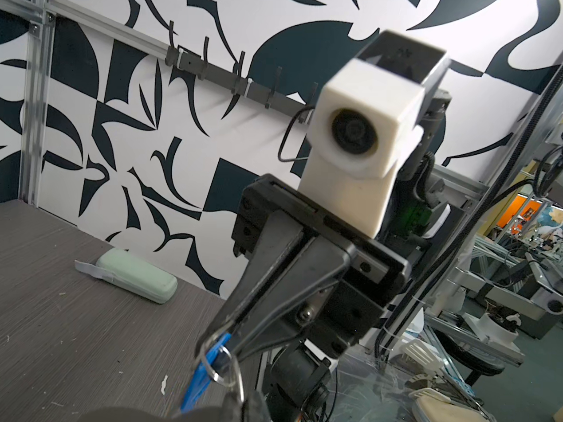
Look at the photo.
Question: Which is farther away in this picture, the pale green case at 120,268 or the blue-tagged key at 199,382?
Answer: The pale green case is farther.

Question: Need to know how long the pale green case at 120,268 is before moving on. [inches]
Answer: It's 6.9 in long.

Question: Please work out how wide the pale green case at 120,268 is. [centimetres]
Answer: 7.4 cm wide.

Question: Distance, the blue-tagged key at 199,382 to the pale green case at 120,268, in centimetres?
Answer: The distance is about 56.6 cm.

